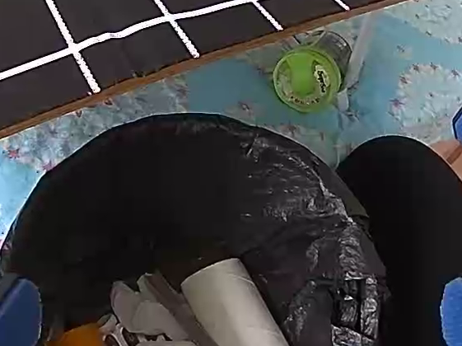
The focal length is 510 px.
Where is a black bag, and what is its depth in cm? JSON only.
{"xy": [189, 146], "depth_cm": 33.3}
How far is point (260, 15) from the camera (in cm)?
24.5
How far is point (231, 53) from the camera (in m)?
0.234
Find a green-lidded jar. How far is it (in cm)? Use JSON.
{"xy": [305, 76], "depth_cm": 54.4}
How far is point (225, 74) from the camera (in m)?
0.567
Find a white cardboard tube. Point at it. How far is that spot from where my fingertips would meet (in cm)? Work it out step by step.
Where the fingertips would meet: at (241, 272), depth: about 13.1 cm
White cardboard tube: at (238, 319), depth: about 38.7 cm
Ahead = object depth - fingertip depth = 38.7 - 13.1 = 25.6 cm
Right of the fingertips: about -0.3 cm
Down from the fingertips: about 10.8 cm
Total distance = sqrt(ahead^2 + right^2 + down^2) = sqrt(25.6^2 + (-0.3)^2 + 10.8^2) = 27.8 cm
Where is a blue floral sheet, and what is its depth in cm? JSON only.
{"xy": [436, 47], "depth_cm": 71.5}
